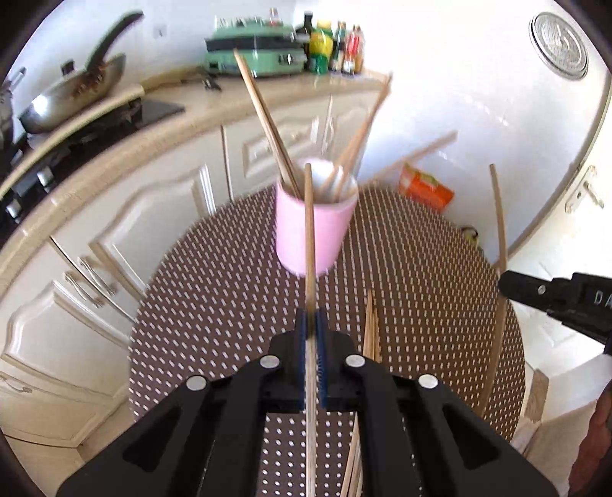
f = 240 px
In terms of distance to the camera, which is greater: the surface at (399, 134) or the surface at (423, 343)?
the surface at (399, 134)
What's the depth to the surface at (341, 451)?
174 millimeters
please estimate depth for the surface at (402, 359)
240 millimeters
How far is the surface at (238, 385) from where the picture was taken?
66 millimeters
